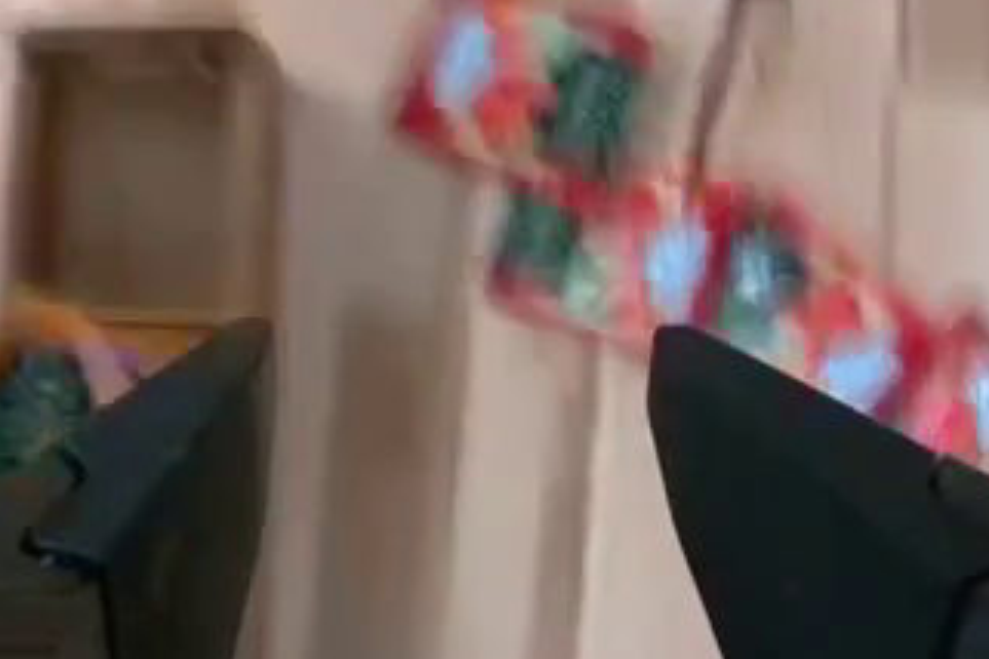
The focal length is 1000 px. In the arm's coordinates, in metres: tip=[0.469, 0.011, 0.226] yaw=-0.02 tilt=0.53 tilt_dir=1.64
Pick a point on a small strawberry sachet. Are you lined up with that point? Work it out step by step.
Small strawberry sachet: pixel (519, 100)
Where the gripper would land: (463, 384)
Error right in the image ~ 0.018 m
Error up in the image ~ 0.089 m
Image right, in the arm's axes = (cos(yaw), sin(yaw)) = (cos(-0.02), sin(-0.02)) = (1.000, -0.020)
Image up, in the arm's axes = (-sin(yaw), cos(yaw)) = (0.020, 1.000)
Move = error right * image right + error up * image up = 0.018 * (1.000, -0.020) + 0.089 * (0.020, 1.000) = (0.020, 0.089) m
Target = tip + move = (0.469, 0.011) + (0.020, 0.089) = (0.489, 0.100) m
Length of the move = sqrt(0.020**2 + 0.089**2) = 0.091 m
Lined up (within 0.02 m)? 0.091 >= 0.02, so no
